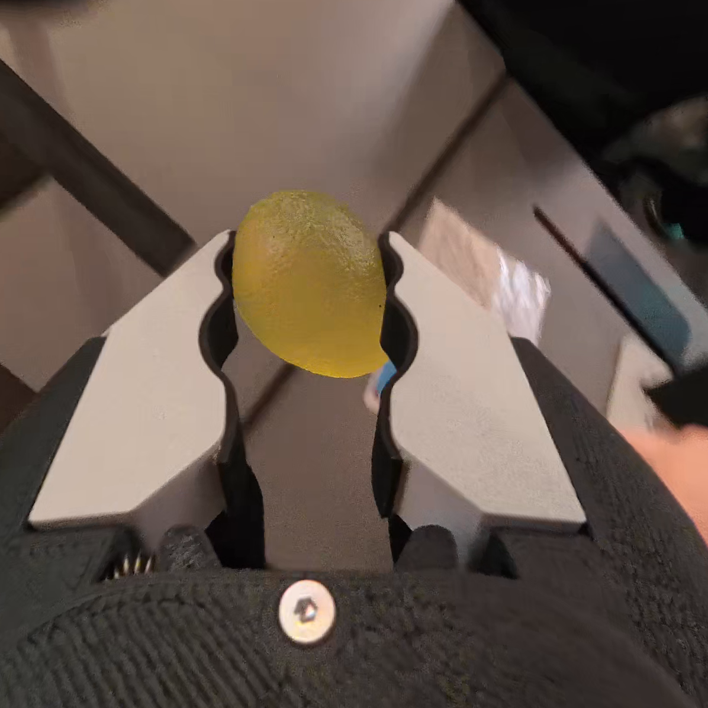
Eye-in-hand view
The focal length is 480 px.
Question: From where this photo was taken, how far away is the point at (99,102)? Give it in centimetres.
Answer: 40.2 cm.

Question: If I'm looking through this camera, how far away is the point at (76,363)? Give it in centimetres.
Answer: 8.5 cm.

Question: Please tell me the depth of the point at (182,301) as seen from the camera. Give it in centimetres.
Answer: 10.0 cm.

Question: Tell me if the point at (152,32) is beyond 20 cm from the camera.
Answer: Yes.

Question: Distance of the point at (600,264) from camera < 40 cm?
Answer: No.

